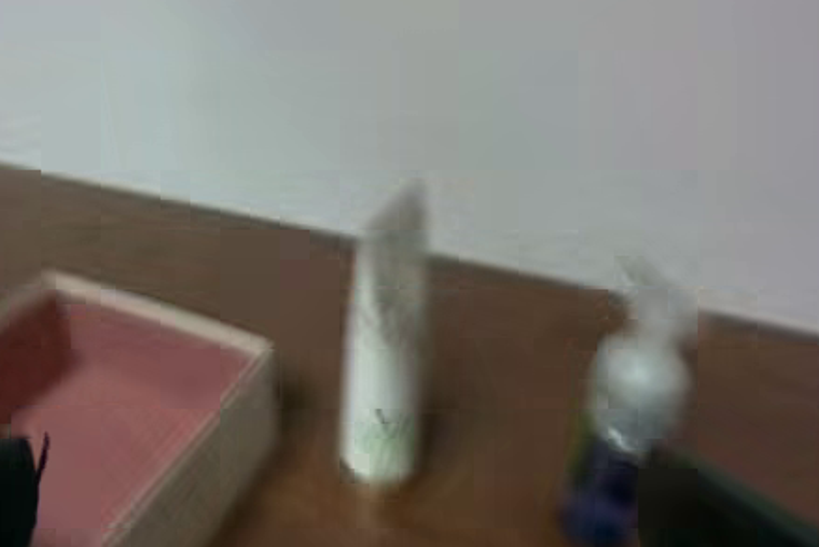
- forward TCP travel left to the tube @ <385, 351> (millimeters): 199
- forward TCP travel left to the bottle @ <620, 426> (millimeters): 185
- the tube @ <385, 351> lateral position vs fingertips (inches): right 1
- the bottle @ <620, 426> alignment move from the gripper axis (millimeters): right 151, then down 141
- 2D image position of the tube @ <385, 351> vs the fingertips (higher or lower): higher
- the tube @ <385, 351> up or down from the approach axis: down
